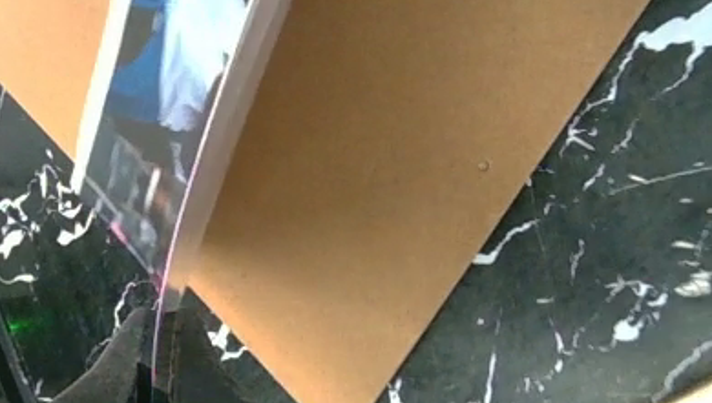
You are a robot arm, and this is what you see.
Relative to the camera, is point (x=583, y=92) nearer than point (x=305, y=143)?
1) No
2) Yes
2) Yes
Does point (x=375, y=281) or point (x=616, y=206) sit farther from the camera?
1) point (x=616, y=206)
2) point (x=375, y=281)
2) point (x=375, y=281)
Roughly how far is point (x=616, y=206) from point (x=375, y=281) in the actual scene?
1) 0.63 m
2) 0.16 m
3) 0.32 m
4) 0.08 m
4) 0.08 m
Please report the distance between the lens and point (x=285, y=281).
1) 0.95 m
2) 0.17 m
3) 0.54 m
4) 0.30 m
4) 0.30 m
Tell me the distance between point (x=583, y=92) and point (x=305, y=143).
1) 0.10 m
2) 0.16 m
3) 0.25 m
1) 0.10 m
